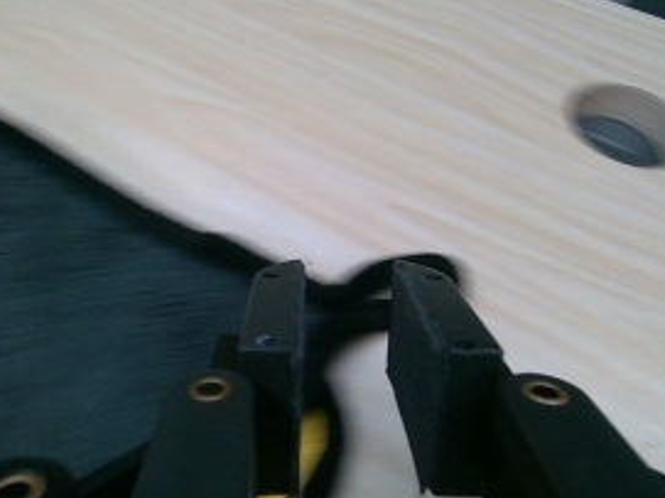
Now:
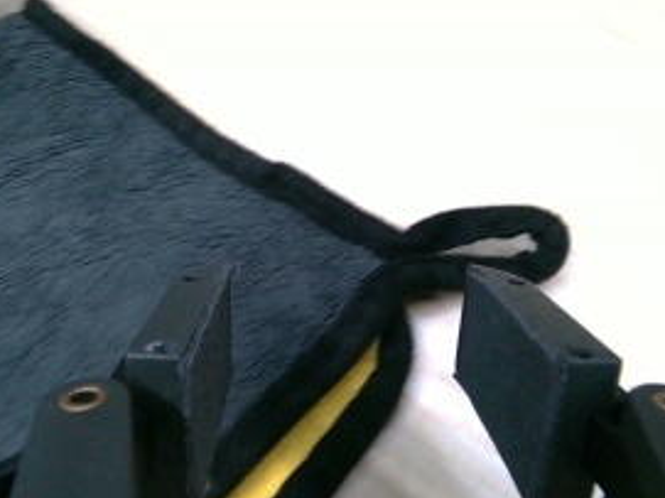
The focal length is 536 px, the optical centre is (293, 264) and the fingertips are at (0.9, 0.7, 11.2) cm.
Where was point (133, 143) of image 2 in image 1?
[69, 222]
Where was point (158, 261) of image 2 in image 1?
[110, 334]
